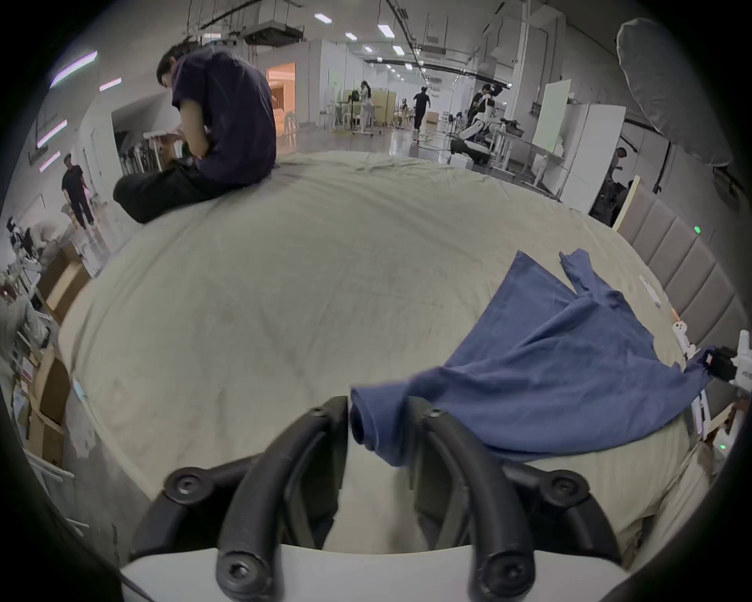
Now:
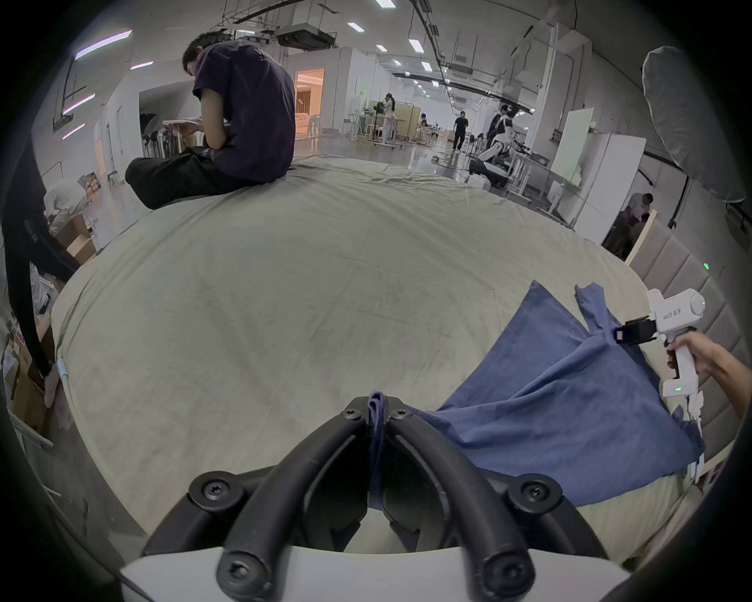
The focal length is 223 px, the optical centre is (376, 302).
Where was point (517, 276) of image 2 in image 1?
[503, 248]
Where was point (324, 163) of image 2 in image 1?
[307, 158]
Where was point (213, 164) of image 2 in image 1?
[199, 172]
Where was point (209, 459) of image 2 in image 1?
[240, 441]
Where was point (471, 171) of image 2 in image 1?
[453, 150]
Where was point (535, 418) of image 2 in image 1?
[530, 373]
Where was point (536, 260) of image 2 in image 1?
[521, 232]
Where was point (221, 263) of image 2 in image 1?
[224, 265]
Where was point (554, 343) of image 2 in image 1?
[542, 305]
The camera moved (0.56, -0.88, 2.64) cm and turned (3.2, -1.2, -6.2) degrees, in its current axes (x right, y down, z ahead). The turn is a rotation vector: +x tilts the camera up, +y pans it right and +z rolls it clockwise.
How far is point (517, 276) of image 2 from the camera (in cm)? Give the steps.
Same point in image 1: (503, 248)
Lens distortion: too large to triangulate
Depth by eye ≈ 34.6 cm
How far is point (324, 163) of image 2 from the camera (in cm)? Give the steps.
Same point in image 1: (307, 158)
Lens distortion: too large to triangulate
Depth by eye ≈ 74.3 cm
